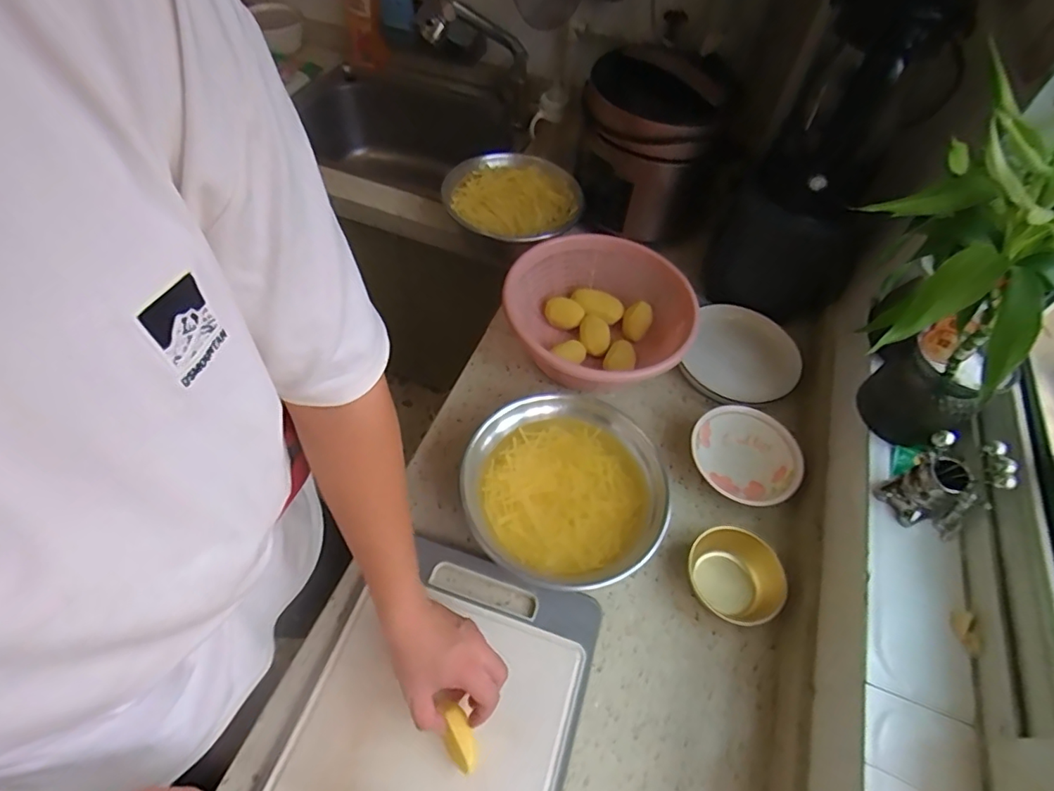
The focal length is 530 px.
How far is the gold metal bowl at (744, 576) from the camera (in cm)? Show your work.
Endpoints: (688, 576), (786, 576)
Real span: about 12.2 cm
Span in pixels = 786 - 688 = 98 px
Depth = focal length * real span / span in pixels = 530 * 12.2 / 98 = 66.0 cm
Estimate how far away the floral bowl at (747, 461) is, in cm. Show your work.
Endpoints: (691, 455), (802, 455)
Real span: about 15.7 cm
Span in pixels = 802 - 691 = 111 px
Depth = focal length * real span / span in pixels = 530 * 15.7 / 111 = 75.0 cm
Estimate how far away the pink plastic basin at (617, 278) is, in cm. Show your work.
Endpoints: (503, 306), (699, 306)
Real span: about 31.0 cm
Span in pixels = 699 - 503 = 196 px
Depth = focal length * real span / span in pixels = 530 * 31.0 / 196 = 83.8 cm
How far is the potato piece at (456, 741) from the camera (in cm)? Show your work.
Endpoints: (446, 700), (470, 773)
Real span: about 7.8 cm
Span in pixels = sqrt((470 - 446)^2 + (773 - 700)^2) = 77 px
Depth = focal length * real span / span in pixels = 530 * 7.8 / 77 = 53.7 cm
